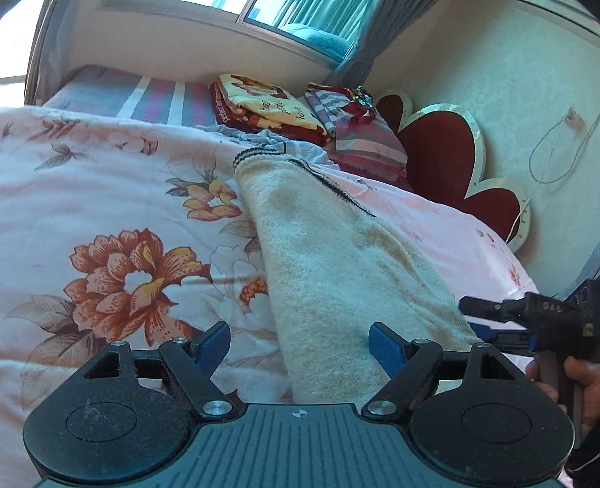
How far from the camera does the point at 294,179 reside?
246 mm

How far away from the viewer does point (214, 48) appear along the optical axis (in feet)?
4.115

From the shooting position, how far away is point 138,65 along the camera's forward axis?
1121mm

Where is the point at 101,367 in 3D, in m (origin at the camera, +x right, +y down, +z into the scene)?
(-0.066, 0.036, 0.071)

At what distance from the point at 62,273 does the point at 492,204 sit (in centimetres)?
158.4

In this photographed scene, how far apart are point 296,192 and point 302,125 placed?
3.628 feet

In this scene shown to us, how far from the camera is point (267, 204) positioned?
221 mm

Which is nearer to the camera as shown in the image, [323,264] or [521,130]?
[323,264]

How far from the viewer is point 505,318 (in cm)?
21.0

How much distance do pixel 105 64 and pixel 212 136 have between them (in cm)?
157.3

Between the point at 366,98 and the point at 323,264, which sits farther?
the point at 366,98

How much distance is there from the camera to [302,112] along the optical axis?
1229 millimetres

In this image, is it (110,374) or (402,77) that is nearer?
(110,374)

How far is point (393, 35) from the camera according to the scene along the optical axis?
1407 millimetres

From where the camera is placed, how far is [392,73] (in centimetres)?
170.9

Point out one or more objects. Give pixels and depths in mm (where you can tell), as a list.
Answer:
- pink floral bedspread (112,210): 189 mm
- wall (558,150)
- red headboard (442,150): 1429 mm
- cream fleece garment (337,255): 203 mm

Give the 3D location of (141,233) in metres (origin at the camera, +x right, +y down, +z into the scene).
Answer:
(-0.124, -0.021, 0.192)

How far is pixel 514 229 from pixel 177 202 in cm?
144.2
